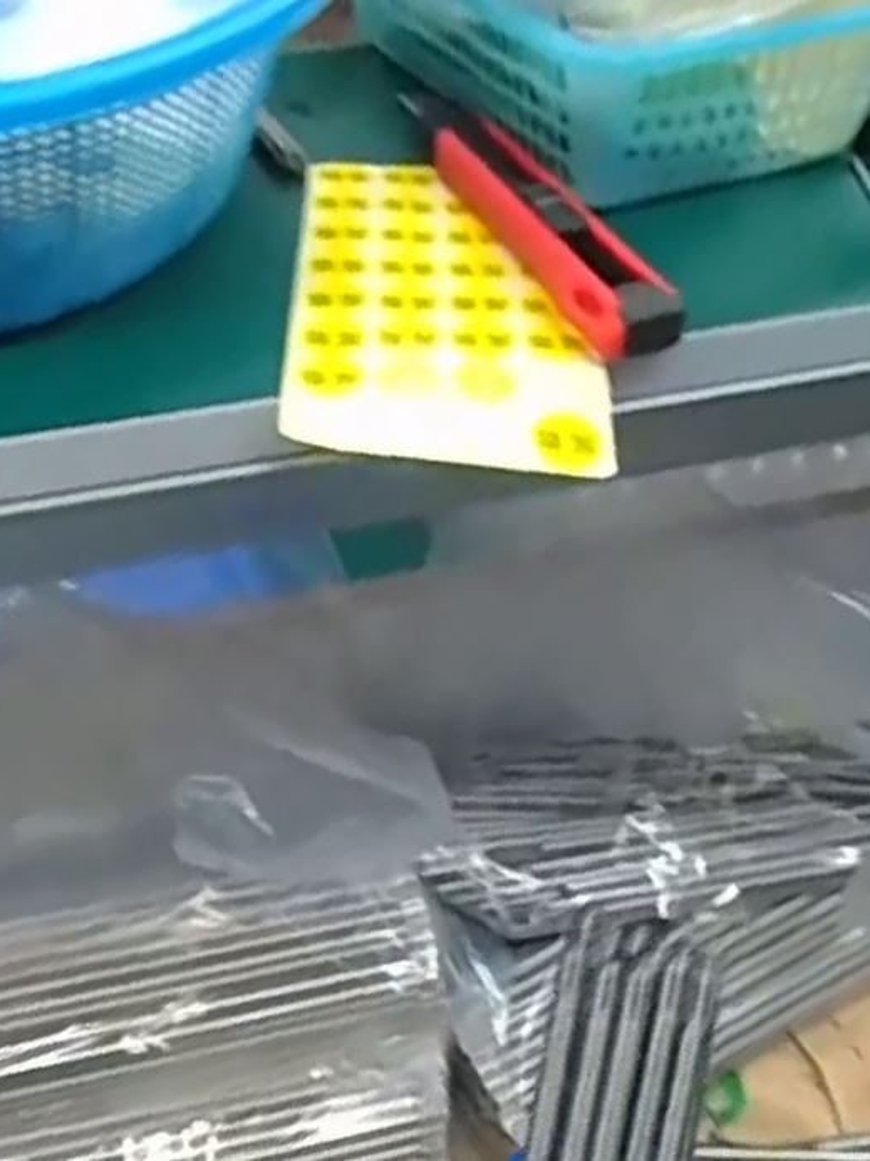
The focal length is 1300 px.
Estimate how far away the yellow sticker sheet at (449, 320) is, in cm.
41.2
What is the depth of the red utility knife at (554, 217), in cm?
43.0
